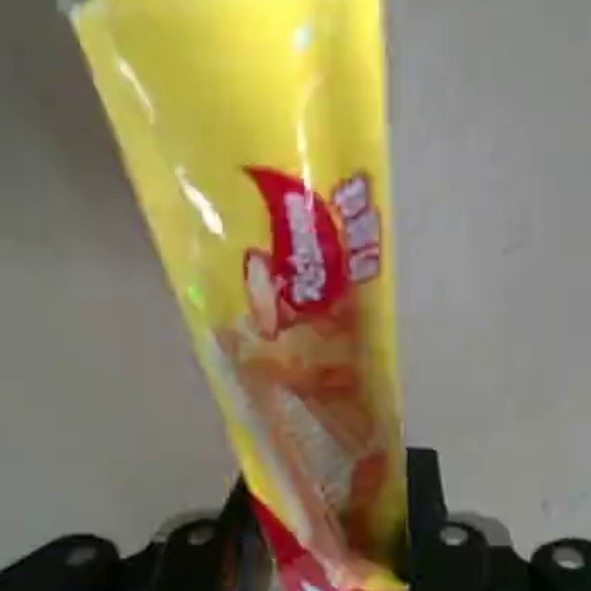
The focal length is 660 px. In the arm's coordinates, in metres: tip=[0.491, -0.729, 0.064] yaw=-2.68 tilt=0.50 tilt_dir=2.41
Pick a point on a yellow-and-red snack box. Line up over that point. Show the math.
Yellow-and-red snack box: at (318, 260)
Spot straight below the gripper: (346, 482)
Gap right in the image ~ -0.005 m
Gap up in the image ~ 0.084 m
Image right, in the arm's axes = (cos(yaw), sin(yaw)) = (cos(-2.68), sin(-2.68)) = (-0.895, -0.445)
Image up, in the arm's axes = (-sin(yaw), cos(yaw)) = (0.445, -0.895)
Move = gap right * image right + gap up * image up = -0.005 * (-0.895, -0.445) + 0.084 * (0.445, -0.895) = (0.042, -0.073) m
Goal = tip + move = (0.491, -0.729) + (0.042, -0.073) = (0.533, -0.802) m
Distance to move = sqrt(0.042**2 + (-0.073)**2) = 0.084 m
Lined up before moving (within 0.02 m)? 0.084 >= 0.02, so no
